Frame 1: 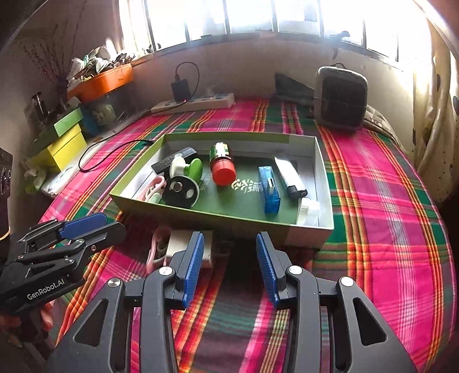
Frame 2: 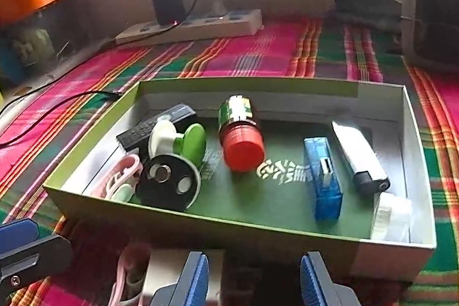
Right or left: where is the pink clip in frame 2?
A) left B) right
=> A)
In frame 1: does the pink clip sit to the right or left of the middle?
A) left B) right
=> A)
